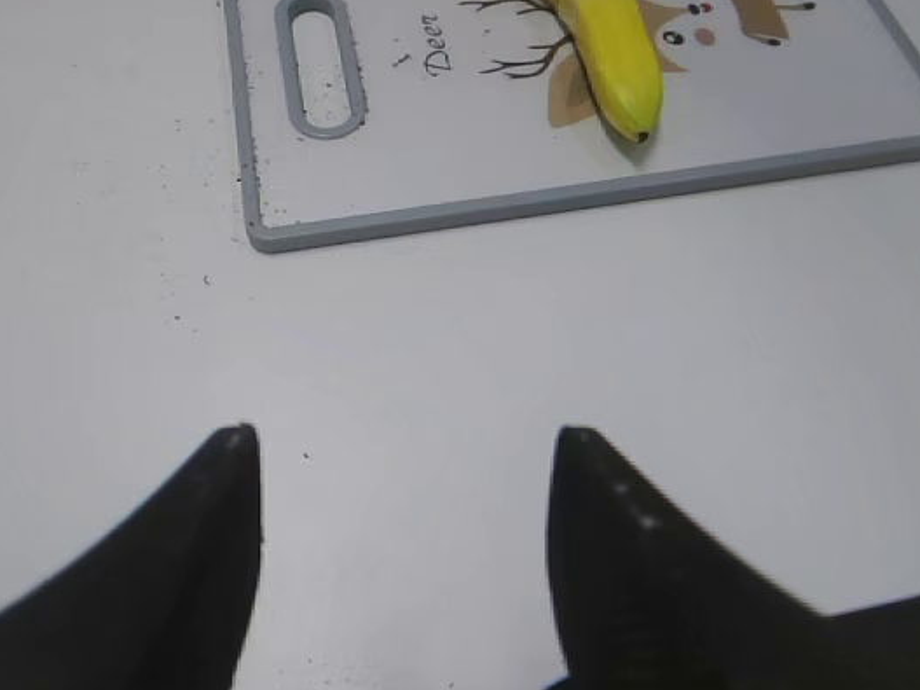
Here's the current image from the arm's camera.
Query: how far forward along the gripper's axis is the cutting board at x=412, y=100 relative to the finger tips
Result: roughly 34.7 centimeters
